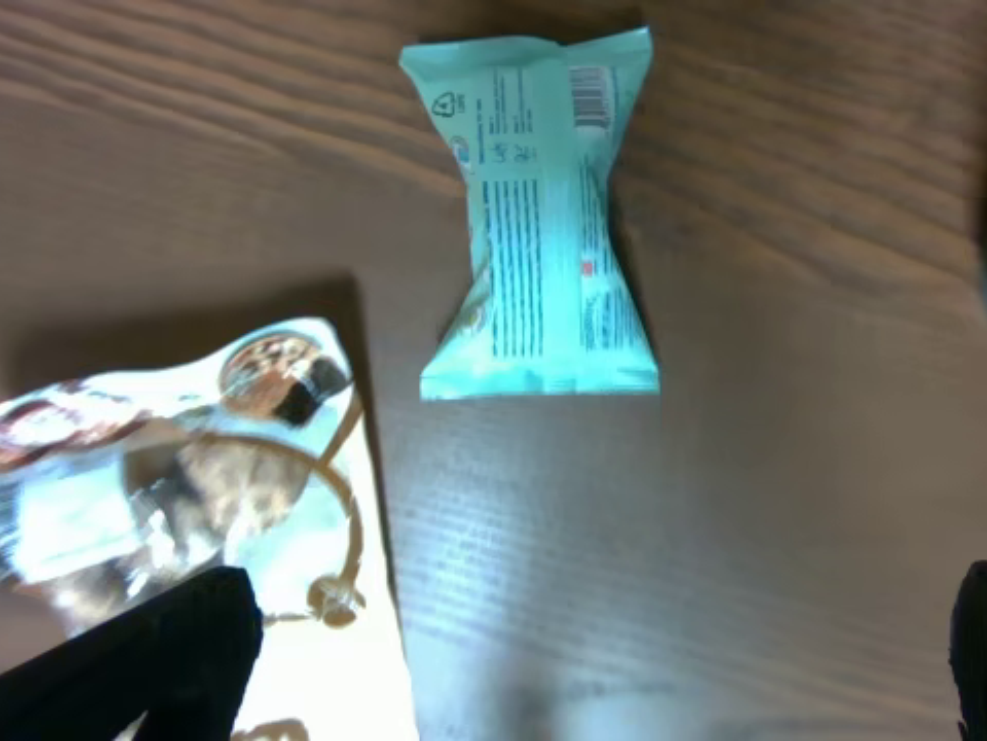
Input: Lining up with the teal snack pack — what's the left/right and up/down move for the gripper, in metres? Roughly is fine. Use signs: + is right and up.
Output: -0.01, 0.06
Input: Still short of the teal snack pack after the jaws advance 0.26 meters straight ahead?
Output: No.
